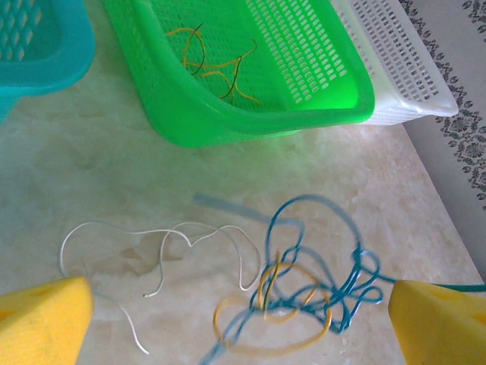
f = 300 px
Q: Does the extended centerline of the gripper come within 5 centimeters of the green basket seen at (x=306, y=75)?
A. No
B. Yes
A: A.
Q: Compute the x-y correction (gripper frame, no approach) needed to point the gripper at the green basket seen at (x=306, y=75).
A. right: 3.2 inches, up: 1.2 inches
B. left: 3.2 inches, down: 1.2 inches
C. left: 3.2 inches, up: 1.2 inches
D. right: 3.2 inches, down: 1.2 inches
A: A.
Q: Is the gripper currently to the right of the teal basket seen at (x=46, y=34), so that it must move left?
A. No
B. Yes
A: B.
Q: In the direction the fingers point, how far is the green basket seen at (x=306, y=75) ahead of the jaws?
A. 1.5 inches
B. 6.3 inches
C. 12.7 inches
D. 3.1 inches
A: C.
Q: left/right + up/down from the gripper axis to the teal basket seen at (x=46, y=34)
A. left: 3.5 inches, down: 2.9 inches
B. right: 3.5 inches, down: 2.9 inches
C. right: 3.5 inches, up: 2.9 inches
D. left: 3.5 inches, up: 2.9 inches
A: D.
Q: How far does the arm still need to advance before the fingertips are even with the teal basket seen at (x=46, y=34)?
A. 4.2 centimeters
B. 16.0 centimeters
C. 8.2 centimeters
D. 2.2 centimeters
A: C.
